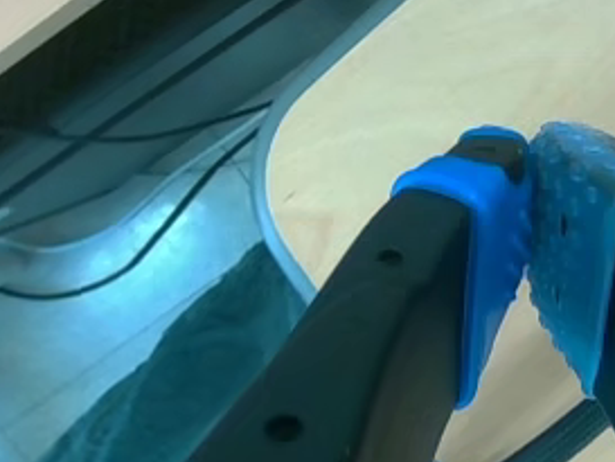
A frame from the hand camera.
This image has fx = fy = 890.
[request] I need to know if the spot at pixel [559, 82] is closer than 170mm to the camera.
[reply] no
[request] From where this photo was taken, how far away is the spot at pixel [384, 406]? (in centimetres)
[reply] 7.8cm
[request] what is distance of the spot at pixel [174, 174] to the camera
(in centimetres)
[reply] 117.3cm
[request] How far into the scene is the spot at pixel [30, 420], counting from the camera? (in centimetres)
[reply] 127.6cm
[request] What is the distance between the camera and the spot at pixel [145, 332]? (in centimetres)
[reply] 122.4cm
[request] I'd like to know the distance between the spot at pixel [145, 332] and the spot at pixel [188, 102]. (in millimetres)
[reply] 582mm
